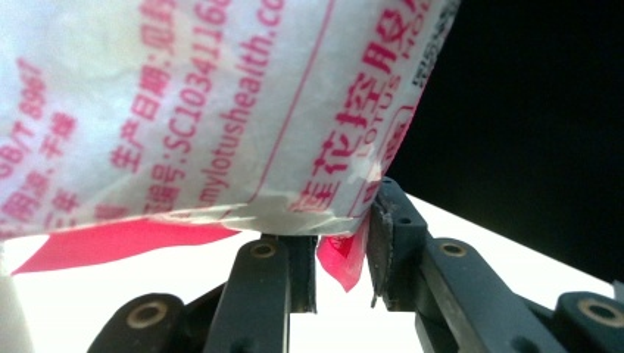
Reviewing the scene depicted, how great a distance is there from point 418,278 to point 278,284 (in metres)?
0.035

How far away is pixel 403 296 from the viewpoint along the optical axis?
8.0 centimetres

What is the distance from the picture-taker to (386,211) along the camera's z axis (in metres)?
0.080

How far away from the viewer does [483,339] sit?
47 millimetres

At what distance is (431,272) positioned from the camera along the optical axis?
6.7 cm

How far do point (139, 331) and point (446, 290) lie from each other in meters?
0.054

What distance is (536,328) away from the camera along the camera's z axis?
4.8 centimetres

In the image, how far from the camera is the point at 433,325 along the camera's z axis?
0.230 feet

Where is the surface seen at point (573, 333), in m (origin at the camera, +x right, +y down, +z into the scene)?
(0.043, 0.026, 0.052)

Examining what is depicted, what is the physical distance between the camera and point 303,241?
0.079 m

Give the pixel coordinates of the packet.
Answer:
[221, 103]

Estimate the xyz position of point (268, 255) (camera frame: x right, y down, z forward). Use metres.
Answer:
(-0.009, 0.017, 0.069)

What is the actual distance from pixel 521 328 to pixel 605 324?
1.6 centimetres

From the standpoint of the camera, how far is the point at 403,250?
75mm
